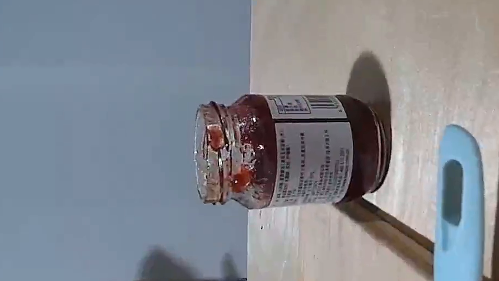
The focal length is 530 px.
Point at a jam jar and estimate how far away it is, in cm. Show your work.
Position in the image: (265, 147)
Endpoints: (292, 95), (292, 205)
Span in the image = 205 - 95 = 110 px
Physical span ≈ 5.3 cm
Depth = focal length · physical span / span in the image = 530 · 5.3 / 110 = 25.5 cm
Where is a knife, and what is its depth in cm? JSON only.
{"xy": [459, 159], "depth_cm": 16.9}
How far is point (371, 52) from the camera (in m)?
0.29
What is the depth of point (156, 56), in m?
1.55
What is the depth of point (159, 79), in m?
1.74
